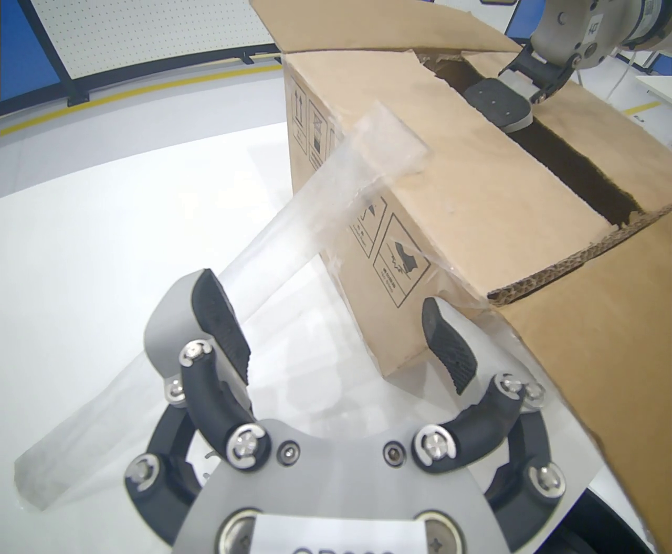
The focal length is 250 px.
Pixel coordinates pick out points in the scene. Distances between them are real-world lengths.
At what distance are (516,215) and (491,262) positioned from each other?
3.9 centimetres

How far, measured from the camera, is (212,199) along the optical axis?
0.32 metres

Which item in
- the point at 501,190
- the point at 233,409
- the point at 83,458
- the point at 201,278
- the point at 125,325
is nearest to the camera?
the point at 233,409

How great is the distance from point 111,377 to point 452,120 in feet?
1.11

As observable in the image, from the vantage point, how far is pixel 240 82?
1.73 m

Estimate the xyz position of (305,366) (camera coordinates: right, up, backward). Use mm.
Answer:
(-34, -81, -228)

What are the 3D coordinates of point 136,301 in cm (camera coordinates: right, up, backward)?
(-20.5, -2.4, -24.1)

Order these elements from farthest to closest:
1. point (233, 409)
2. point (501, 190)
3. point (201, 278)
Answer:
point (501, 190), point (201, 278), point (233, 409)

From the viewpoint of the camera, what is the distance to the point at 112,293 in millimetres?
242

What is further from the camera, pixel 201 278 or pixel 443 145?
pixel 443 145

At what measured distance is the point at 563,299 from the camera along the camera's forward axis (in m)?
0.10

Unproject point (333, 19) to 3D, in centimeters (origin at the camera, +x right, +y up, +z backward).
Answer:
(-1.0, 25.2, -22.9)

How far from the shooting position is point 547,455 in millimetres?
65

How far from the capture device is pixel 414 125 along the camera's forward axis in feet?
0.51

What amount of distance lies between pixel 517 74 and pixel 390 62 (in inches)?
4.13

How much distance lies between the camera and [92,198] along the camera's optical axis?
0.976ft

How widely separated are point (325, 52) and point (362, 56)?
0.03 m

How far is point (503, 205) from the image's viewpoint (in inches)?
5.03

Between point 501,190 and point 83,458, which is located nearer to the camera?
point 501,190

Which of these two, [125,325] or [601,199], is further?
[125,325]

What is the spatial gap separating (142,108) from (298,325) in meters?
2.03

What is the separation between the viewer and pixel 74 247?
10.33 inches

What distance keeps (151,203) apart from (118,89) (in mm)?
2115
